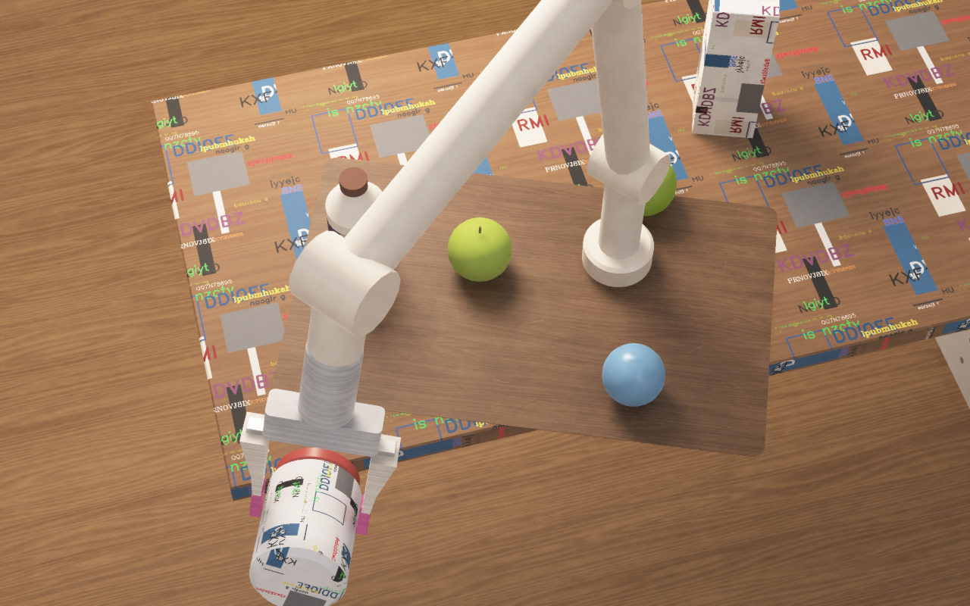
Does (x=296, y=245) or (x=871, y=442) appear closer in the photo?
(x=296, y=245)

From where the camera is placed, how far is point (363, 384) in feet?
5.881

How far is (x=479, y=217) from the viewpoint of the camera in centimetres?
184.6

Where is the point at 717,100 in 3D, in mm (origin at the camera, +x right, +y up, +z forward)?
(268, 234, 1928)

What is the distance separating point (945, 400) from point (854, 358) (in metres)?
0.159

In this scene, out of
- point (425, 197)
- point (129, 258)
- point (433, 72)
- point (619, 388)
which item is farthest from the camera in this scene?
point (129, 258)

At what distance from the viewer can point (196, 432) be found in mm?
2679

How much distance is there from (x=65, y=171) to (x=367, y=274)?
1809mm

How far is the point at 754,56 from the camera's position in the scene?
185.9 centimetres

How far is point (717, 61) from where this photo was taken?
6.143 feet

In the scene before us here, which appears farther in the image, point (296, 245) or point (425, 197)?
point (296, 245)

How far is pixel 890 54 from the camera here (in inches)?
80.80

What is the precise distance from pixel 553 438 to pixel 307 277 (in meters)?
1.419

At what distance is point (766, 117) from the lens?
6.553 ft

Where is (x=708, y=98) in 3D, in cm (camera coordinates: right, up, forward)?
(25.8, 23.6, 192.6)

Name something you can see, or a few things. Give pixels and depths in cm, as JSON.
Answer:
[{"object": "jar", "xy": [307, 529], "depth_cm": 146.1}]

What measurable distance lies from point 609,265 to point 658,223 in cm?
10.8

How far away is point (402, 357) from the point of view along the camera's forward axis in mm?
1811
